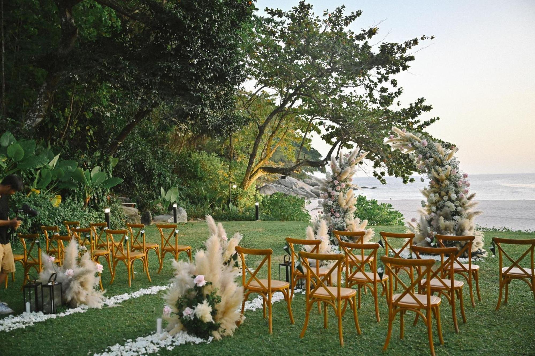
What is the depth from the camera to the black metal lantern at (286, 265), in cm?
529.7
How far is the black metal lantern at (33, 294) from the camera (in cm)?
475.0
